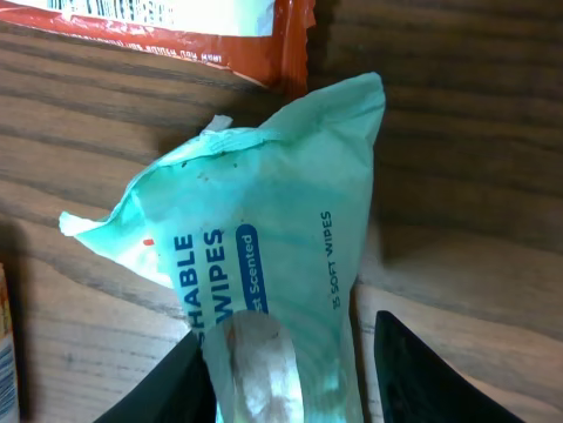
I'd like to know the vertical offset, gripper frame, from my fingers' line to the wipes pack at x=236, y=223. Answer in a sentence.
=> The gripper's vertical error to the wipes pack at x=236, y=223, expressed in its own frame, is 3.6 cm up.
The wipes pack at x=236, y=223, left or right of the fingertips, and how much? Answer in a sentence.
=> Centering the tool tip on the wipes pack at x=236, y=223 calls for a sideways translation of 1.0 cm to the left.
